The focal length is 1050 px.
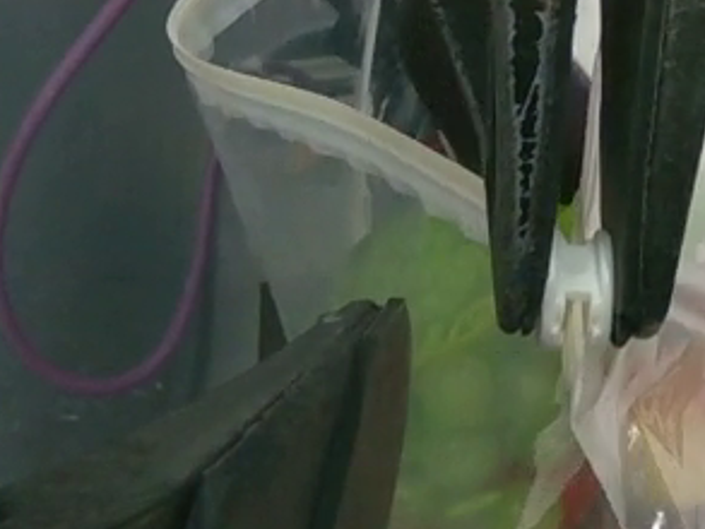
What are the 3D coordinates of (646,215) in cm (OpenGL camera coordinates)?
(3.4, 0.6, -11.9)

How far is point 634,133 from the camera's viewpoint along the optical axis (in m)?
0.116

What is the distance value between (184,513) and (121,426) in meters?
0.449

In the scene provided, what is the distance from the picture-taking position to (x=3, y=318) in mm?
551

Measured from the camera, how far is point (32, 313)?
55.2 centimetres

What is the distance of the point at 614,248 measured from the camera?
0.125m

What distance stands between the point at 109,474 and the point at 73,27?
0.558 meters

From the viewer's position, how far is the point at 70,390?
20.96 inches

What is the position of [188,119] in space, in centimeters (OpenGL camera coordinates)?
(-8.1, 7.6, -57.4)

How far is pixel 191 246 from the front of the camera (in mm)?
545

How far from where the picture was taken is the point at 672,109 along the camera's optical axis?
0.372 ft

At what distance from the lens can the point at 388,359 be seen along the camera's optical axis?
143 millimetres

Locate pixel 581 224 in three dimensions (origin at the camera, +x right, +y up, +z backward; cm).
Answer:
(3.0, 0.5, -13.5)

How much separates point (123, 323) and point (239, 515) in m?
0.459

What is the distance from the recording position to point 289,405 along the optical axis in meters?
0.106

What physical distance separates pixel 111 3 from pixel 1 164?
4.19 inches
